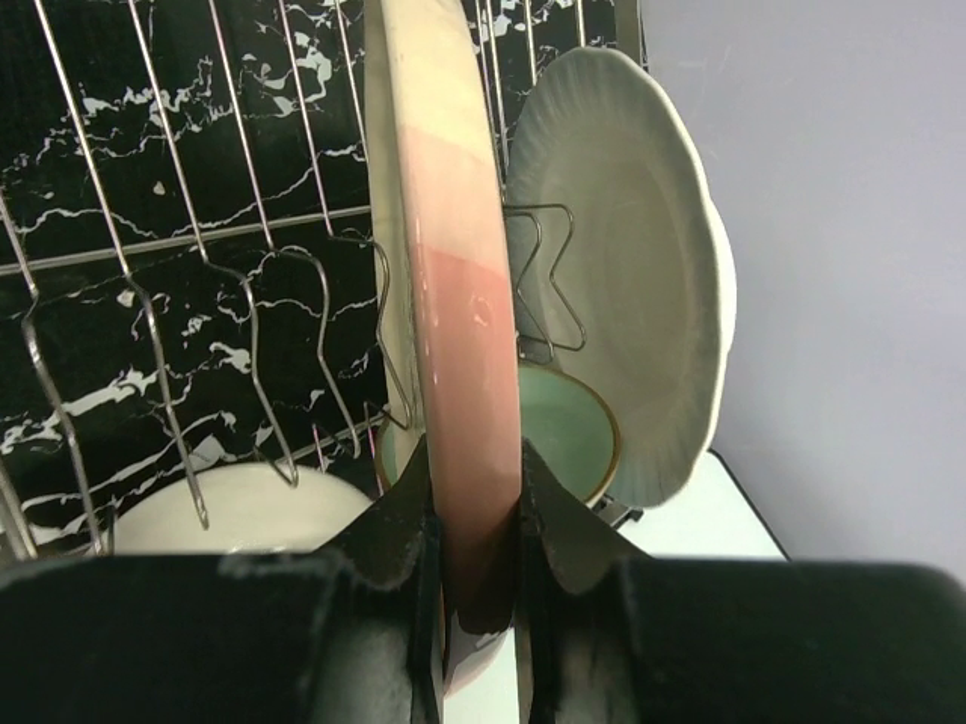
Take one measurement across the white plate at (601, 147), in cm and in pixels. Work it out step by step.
Real size ≈ 17.8 cm
Edge pixels: (567, 53), (692, 471)
Size in the image = sqrt((692 - 567)^2 + (471 - 53)^2) = 436 px
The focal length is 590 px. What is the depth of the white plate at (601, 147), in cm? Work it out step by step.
Depth = focal length * real size / size in the image = 590 * 17.8 / 436 = 24.1 cm
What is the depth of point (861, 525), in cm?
57.1
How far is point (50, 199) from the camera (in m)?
0.226
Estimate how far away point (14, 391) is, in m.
0.226
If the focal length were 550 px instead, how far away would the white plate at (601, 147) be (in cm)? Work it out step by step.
Depth = focal length * real size / size in the image = 550 * 17.8 / 436 = 22.5 cm
